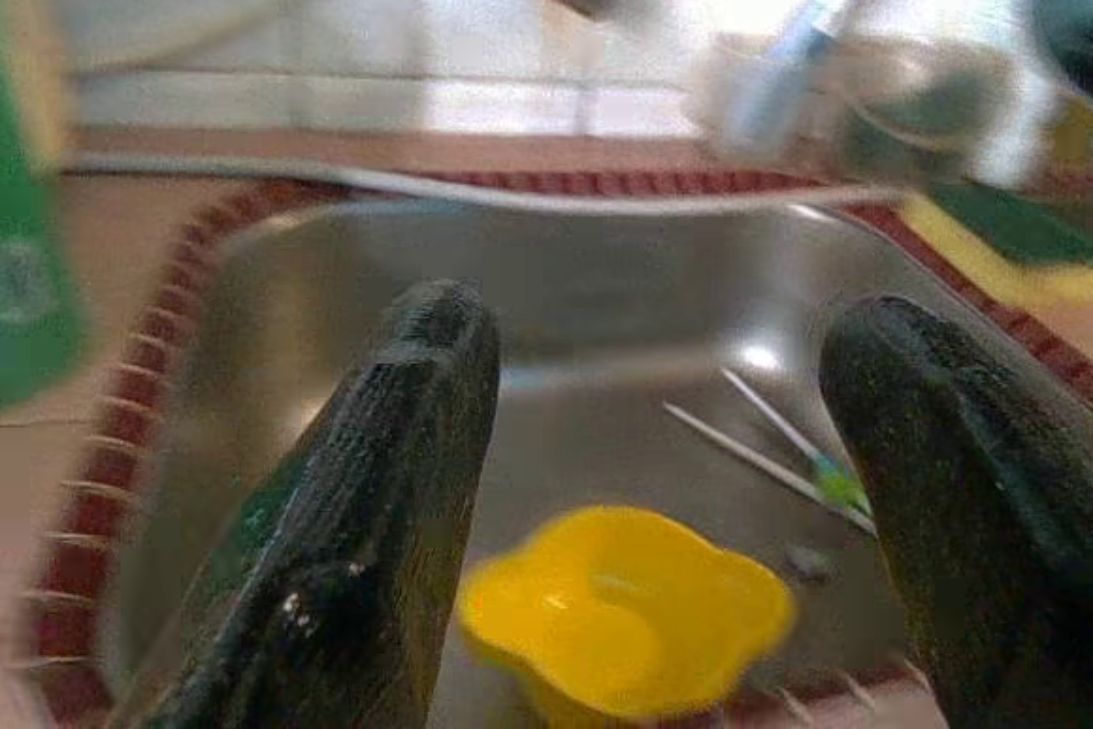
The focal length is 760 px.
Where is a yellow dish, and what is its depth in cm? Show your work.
Location: (617, 615)
Endpoints: (532, 698), (701, 537)
Size in the image = sqrt((701 - 532)^2 + (698 - 537)^2) = 233 px
True size ≈ 10.9 cm
Depth = focal length * true size / size in the image = 760 * 10.9 / 233 = 35.6 cm
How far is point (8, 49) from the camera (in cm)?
31.6
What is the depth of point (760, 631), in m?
0.33
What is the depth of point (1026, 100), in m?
0.53
